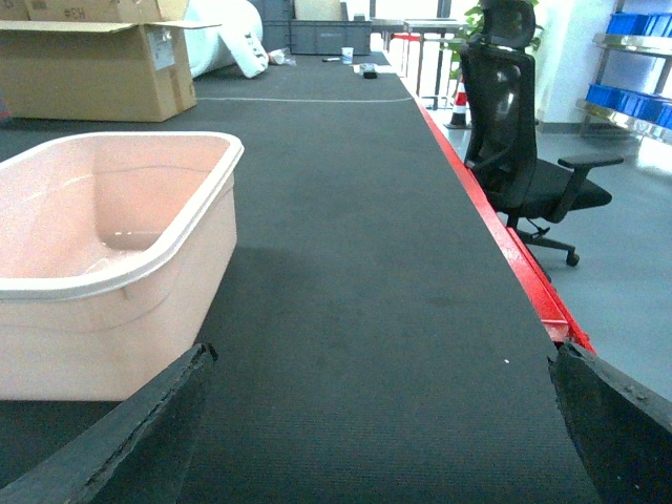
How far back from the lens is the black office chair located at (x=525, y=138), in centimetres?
about 152.3 cm
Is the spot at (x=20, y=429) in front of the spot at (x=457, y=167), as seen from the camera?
yes
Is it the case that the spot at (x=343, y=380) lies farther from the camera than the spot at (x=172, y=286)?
yes
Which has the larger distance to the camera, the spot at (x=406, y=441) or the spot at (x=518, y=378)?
the spot at (x=518, y=378)
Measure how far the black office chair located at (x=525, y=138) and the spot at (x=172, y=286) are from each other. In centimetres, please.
about 151.6 cm
